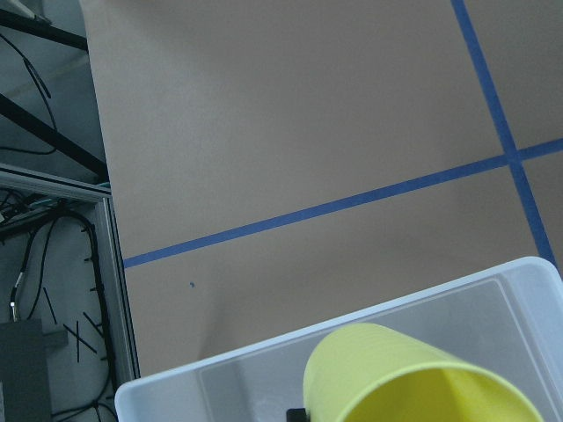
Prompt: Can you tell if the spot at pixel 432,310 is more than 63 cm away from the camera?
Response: no

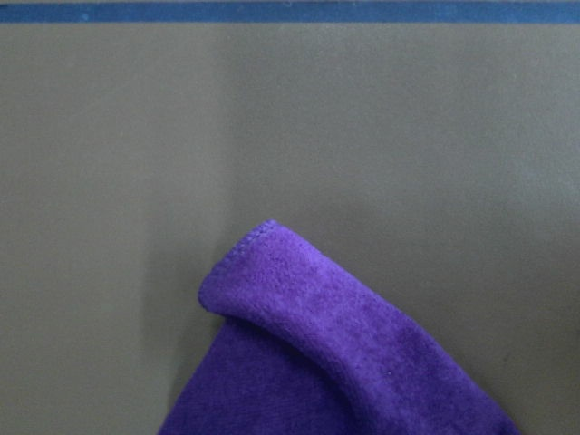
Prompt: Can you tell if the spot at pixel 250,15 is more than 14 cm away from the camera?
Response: yes

